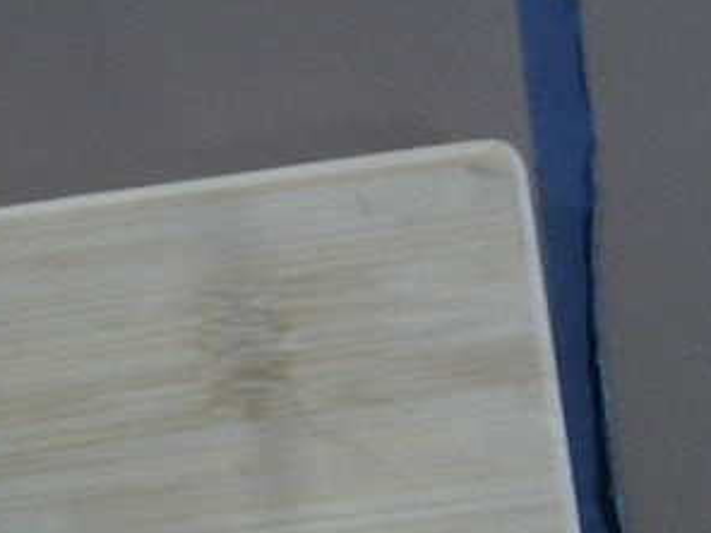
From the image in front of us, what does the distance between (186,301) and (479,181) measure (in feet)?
0.146

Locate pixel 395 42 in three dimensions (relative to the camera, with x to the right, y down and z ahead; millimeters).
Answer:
(6, -34, 176)

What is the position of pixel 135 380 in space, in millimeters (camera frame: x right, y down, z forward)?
(-31, 16, 153)

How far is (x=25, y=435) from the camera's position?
0.150 m

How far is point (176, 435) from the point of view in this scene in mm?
153

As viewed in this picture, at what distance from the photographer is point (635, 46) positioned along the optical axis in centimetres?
18.2

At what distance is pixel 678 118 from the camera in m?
0.182

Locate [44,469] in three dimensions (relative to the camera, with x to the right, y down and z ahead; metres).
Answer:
(-0.043, 0.028, 0.150)

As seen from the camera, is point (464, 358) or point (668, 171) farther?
point (668, 171)

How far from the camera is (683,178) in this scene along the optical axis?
0.594 feet

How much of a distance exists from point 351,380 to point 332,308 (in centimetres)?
1.0

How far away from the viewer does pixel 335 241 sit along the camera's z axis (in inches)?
6.22

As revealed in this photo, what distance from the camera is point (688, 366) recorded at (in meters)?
0.179

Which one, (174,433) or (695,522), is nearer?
(174,433)

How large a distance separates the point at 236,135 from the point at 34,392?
0.050 metres

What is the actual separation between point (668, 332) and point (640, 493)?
2.5 cm

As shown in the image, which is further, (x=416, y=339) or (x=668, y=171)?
(x=668, y=171)

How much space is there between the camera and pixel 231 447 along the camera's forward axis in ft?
0.505

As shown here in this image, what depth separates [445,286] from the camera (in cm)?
16.0

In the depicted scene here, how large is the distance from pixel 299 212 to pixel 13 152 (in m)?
0.046

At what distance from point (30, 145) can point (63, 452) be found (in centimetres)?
4.8
